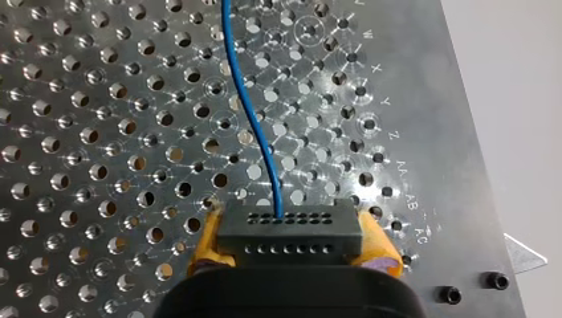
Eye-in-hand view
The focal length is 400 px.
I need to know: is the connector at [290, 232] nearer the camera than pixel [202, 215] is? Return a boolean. True
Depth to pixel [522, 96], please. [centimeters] 25.0
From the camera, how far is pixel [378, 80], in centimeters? 23.2
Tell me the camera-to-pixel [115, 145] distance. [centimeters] 21.4
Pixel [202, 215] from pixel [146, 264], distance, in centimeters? 3.8
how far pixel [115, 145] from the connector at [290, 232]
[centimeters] 14.3
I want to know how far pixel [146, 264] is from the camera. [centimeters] 21.3
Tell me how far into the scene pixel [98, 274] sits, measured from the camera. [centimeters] 21.0
